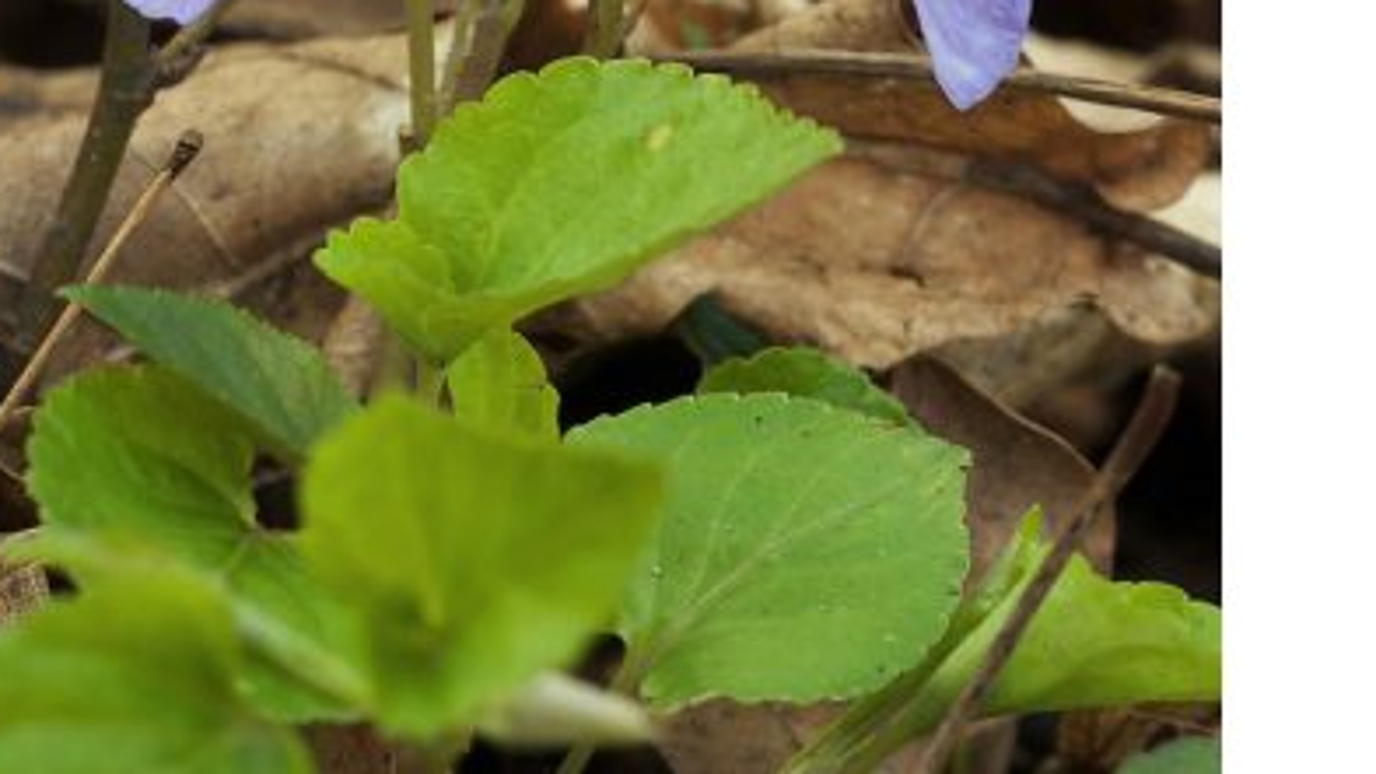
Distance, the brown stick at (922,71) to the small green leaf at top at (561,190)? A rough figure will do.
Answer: around 0.04 m
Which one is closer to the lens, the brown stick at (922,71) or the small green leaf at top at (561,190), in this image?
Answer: the small green leaf at top
